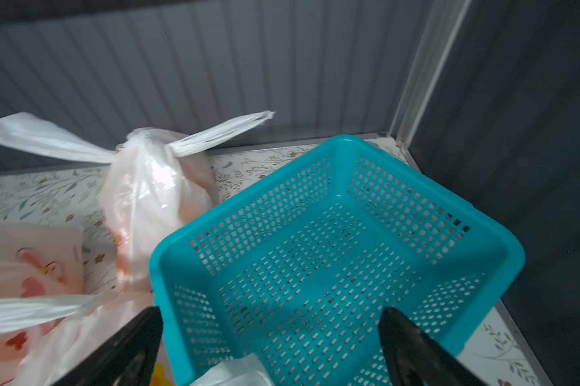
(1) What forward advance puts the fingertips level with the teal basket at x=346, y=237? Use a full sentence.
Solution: The axial distance from the jaws to the teal basket at x=346, y=237 is 9.5 inches.
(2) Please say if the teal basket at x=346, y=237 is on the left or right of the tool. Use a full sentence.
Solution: To grasp the teal basket at x=346, y=237, the jaws have to slide right.
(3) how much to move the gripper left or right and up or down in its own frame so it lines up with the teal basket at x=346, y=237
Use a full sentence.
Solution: The in-plane displacement from the gripper axis to the teal basket at x=346, y=237 amounts to 4.7 inches right and 5.5 inches down.
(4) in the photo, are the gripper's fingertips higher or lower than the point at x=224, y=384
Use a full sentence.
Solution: In the photo, the gripper's fingertips appear higher than the point at x=224, y=384.
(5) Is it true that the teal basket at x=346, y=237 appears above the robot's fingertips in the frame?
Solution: Yes.
